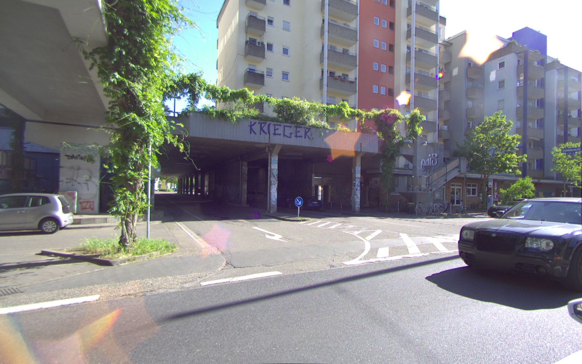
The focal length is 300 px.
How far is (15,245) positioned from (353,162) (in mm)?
21784

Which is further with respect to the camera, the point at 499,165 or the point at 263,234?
the point at 499,165

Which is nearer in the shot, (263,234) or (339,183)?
(263,234)

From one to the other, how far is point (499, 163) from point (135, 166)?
3188cm

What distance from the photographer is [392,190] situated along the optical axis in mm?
31434

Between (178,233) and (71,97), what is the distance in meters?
7.69

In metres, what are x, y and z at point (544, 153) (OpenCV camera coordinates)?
(39.48, -4.57, 46.81)

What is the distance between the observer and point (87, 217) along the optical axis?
13.7m

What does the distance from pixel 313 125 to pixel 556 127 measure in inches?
1865

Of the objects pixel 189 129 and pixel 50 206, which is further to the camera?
pixel 189 129

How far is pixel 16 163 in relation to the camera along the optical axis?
14.8 meters

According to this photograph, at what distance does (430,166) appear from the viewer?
90.2 feet

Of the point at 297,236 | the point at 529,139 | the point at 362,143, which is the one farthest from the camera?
the point at 529,139

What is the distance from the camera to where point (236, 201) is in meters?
28.8

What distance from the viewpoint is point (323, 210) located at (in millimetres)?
25945

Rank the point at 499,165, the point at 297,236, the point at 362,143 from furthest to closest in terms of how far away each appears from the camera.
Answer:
the point at 499,165, the point at 362,143, the point at 297,236

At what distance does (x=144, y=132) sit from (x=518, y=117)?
50.4 m

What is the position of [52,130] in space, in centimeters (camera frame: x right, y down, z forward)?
(-1173, -253, 1457)

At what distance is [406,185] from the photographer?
25264 millimetres

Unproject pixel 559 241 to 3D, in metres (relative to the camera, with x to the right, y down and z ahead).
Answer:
(4.43, 0.92, 4.97)

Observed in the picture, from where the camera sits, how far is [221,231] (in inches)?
460

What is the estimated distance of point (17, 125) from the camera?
1478cm

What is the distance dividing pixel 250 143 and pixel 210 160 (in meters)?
17.2
